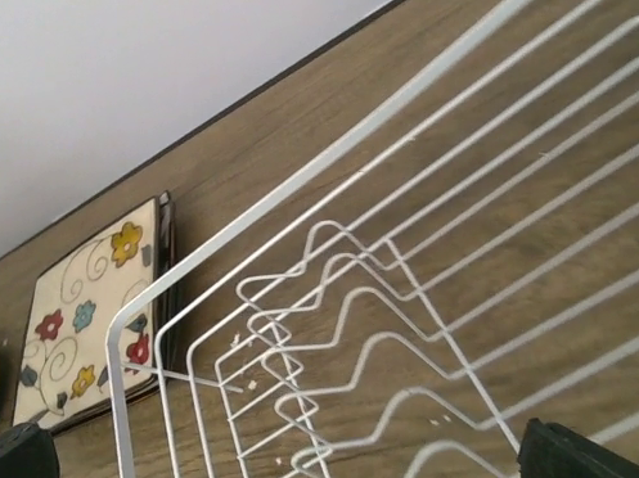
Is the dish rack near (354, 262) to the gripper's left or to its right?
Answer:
right
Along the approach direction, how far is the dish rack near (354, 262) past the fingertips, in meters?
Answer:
0.276 m
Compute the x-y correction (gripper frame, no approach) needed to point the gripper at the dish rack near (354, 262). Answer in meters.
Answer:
right by 0.051 m, down by 0.082 m
